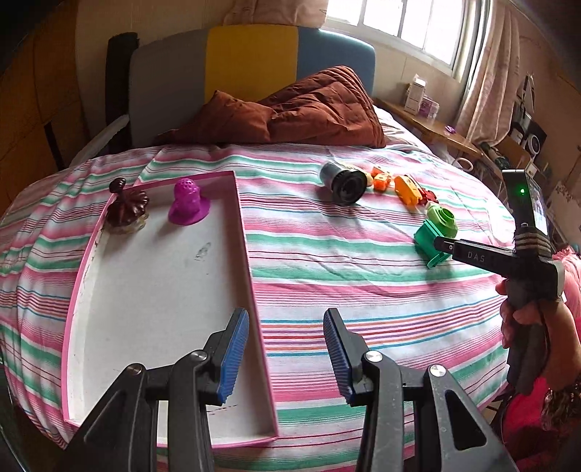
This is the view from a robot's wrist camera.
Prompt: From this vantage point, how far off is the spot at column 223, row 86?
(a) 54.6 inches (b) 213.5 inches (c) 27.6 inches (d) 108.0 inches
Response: c

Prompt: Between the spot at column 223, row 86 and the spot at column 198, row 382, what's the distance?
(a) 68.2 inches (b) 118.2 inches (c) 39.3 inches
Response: c

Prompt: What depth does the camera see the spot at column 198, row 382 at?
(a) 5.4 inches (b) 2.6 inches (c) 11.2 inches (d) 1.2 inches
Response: b

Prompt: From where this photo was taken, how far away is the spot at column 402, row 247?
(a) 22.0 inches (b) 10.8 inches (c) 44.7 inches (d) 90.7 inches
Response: b

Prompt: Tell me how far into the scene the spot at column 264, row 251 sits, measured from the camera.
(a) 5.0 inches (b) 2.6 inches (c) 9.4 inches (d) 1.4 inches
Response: c

